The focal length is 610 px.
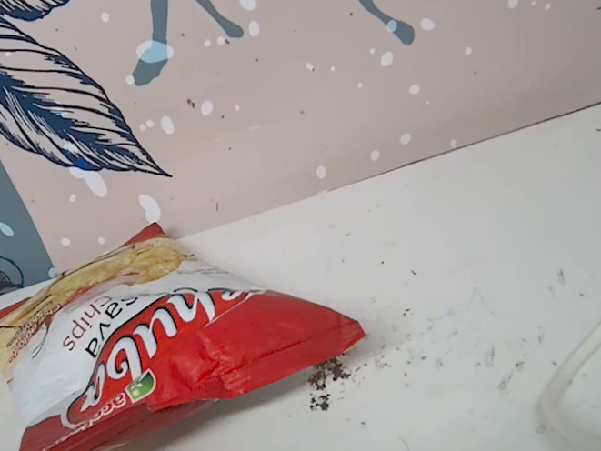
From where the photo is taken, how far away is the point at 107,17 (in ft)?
1.670

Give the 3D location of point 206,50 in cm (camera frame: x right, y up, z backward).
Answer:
(-8.3, 13.8, -52.8)

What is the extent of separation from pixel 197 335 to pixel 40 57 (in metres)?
0.327

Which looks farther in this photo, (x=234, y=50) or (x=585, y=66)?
(x=585, y=66)

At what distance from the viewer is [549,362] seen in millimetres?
327

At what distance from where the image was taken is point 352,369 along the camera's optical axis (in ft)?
1.167

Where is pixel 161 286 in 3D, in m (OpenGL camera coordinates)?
(-0.088, -0.037, -0.373)

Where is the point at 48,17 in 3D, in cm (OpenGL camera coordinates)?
(-21.2, 16.1, -50.3)

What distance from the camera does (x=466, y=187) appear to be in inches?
19.30

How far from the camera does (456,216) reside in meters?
0.462

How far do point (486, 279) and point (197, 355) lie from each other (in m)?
0.192

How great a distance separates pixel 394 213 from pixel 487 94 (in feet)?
0.510

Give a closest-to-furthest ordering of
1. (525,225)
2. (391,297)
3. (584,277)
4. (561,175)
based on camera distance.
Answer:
(584,277) < (391,297) < (525,225) < (561,175)

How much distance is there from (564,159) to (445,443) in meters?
0.267

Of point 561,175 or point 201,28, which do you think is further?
point 201,28

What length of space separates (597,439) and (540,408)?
0.091 feet

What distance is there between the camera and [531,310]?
36.1 cm

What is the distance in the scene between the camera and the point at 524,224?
0.432 meters

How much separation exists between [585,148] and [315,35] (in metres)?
0.224

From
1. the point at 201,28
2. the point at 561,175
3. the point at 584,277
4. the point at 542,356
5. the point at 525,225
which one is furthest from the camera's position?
the point at 201,28

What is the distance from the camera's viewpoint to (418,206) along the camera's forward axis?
48.6 cm

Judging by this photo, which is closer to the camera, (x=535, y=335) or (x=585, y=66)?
(x=535, y=335)

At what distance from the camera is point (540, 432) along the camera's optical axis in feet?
0.962
